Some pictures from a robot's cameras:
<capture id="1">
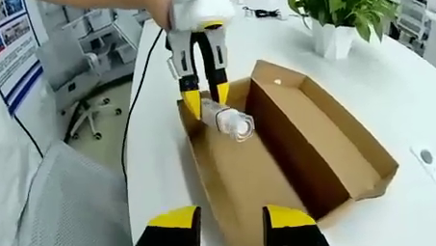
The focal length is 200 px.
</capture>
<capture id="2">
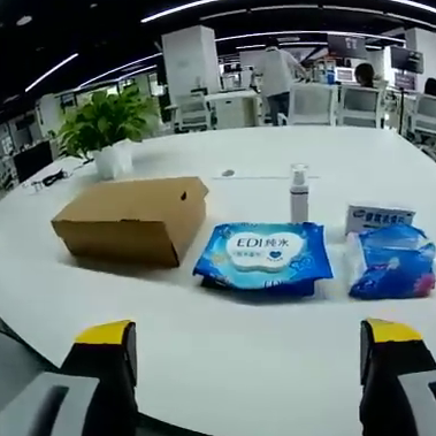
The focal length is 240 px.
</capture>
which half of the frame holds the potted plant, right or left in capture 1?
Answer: Right.
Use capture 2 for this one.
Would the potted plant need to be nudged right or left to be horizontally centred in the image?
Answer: Right.
